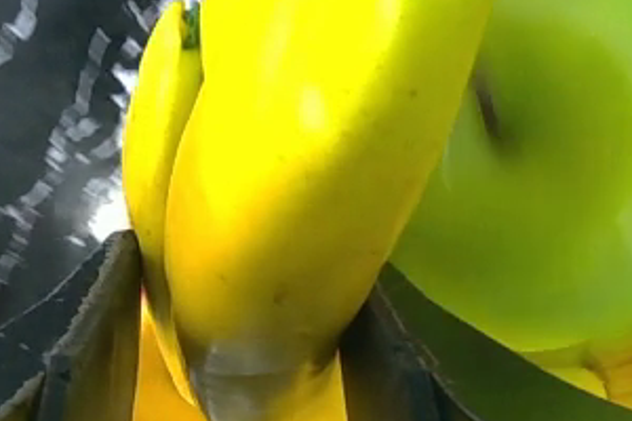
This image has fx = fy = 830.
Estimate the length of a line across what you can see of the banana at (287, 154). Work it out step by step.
Actual size ≈ 2.9 cm
Opposite edges: (185, 125), (420, 192)
Size in the image = sqrt((420 - 185)^2 + (192 - 125)^2) = 244 px
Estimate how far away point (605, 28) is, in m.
0.133
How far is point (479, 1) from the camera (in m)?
0.076
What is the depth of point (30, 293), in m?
0.315
